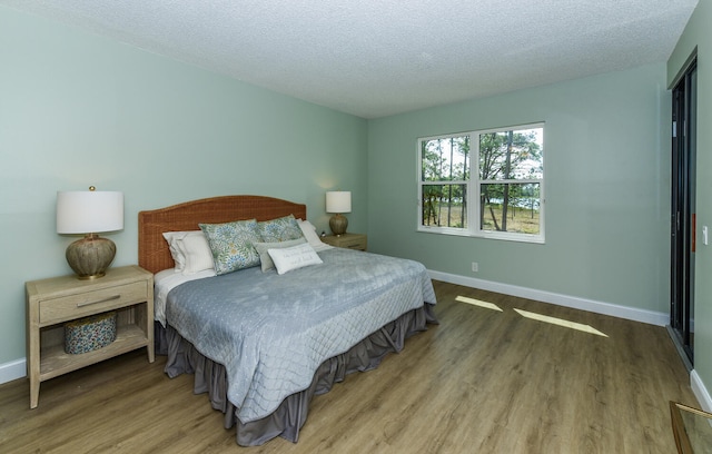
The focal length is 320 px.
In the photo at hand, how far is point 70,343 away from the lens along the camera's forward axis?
217cm

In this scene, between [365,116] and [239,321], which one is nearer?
[239,321]

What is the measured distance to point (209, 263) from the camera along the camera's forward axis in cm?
276

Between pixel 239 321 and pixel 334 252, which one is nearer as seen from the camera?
pixel 239 321

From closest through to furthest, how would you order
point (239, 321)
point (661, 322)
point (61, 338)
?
1. point (239, 321)
2. point (61, 338)
3. point (661, 322)

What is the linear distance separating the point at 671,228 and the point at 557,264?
3.30 ft

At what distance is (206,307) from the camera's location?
2.04m

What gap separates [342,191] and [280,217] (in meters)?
1.01

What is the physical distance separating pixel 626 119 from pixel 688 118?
2.24 ft

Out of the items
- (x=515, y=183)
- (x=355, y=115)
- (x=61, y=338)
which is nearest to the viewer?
(x=61, y=338)

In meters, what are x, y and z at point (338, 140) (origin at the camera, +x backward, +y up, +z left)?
(-4.70, 1.25, 0.25)

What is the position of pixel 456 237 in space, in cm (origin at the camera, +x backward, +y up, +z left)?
(-445, -15, -139)

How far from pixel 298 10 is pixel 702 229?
2.85m

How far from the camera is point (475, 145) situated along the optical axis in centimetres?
422

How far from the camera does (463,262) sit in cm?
440

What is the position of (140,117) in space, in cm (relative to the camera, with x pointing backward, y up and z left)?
(-275, 93, 183)

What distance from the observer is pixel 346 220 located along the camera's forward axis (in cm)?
450

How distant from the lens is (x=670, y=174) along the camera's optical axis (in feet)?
9.67

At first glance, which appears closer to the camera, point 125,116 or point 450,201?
point 125,116

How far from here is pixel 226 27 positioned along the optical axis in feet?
7.71

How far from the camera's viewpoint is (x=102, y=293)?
7.04 ft

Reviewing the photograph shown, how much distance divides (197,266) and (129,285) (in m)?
0.51

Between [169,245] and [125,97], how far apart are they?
127 cm
